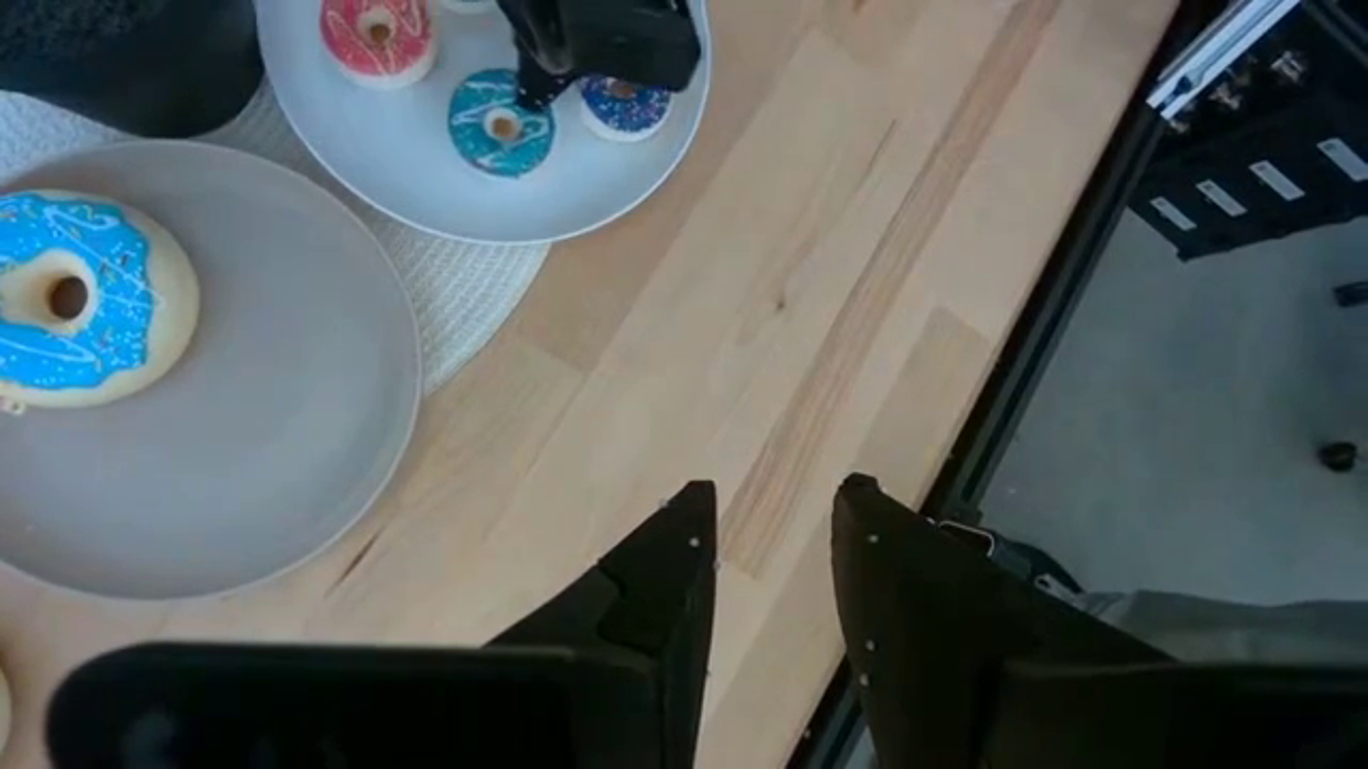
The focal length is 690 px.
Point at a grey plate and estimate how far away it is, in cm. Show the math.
Pixel: (178, 490)
Endpoints: (210, 146), (210, 592)
Size in the image = 592 - 146 = 446 px
Physical size ≈ 18.4 cm
Depth = focal length * physical size / size in the image = 690 * 18.4 / 446 = 28.5 cm
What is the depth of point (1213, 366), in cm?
149.2
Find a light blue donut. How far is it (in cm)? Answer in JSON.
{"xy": [50, 362], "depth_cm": 25.4}
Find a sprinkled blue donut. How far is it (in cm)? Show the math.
Pixel: (505, 159)
Endpoints: (462, 86), (535, 167)
Size in the image = sqrt((535 - 462)^2 + (167 - 86)^2) = 109 px
Physical size ≈ 4.7 cm
Depth = focal length * physical size / size in the image = 690 * 4.7 / 109 = 29.8 cm
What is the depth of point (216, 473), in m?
0.29
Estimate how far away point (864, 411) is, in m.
0.37
